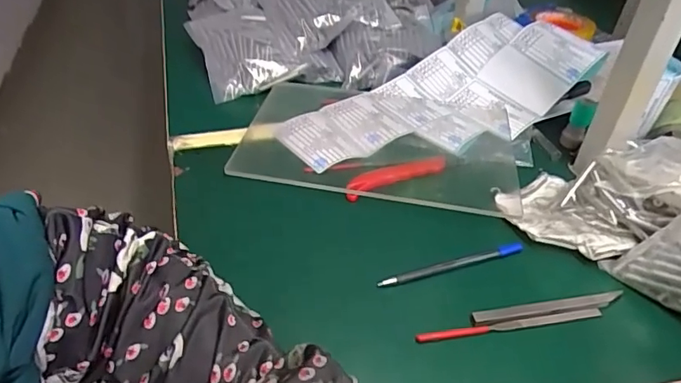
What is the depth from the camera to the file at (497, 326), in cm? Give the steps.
Opposite edges: (415, 339), (601, 311)
Real size across the view ≈ 14.8 cm
Size in the image = sqrt((601 - 415)^2 + (339 - 311)^2) = 188 px
Focal length ≈ 500 px
Depth = focal length * real size / size in the image = 500 * 14.8 / 188 = 39.4 cm
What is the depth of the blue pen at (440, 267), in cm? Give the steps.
Opposite edges: (376, 286), (522, 245)
Real size across the view ≈ 13.2 cm
Size in the image = sqrt((522 - 376)^2 + (286 - 245)^2) = 152 px
Depth = focal length * real size / size in the image = 500 * 13.2 / 152 = 43.4 cm
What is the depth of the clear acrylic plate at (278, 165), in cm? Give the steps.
Opposite edges: (242, 137), (519, 180)
Real size across the view ≈ 32.2 cm
Size in the image = sqrt((519 - 242)^2 + (180 - 137)^2) = 280 px
Depth = focal length * real size / size in the image = 500 * 32.2 / 280 = 57.5 cm
